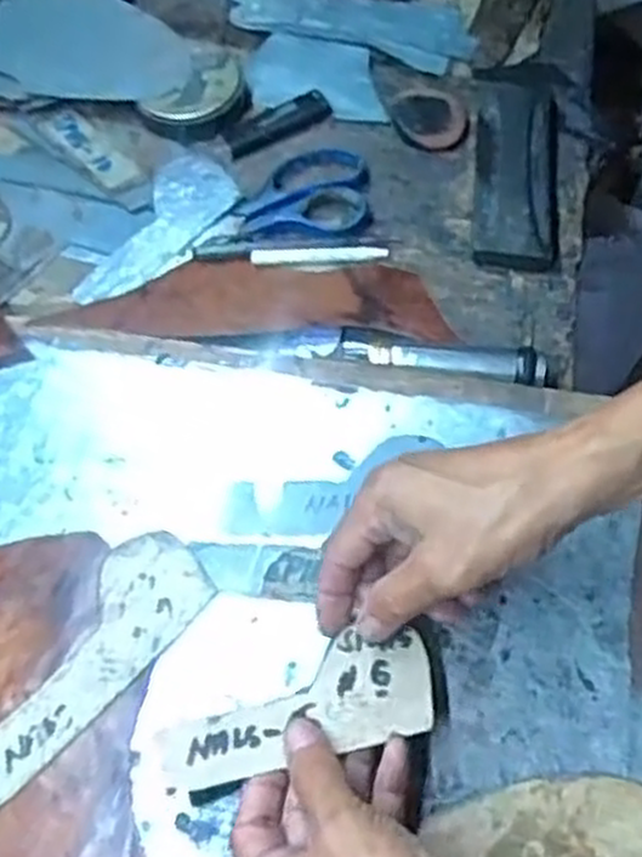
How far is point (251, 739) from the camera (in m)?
0.411
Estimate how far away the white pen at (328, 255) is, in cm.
58.1
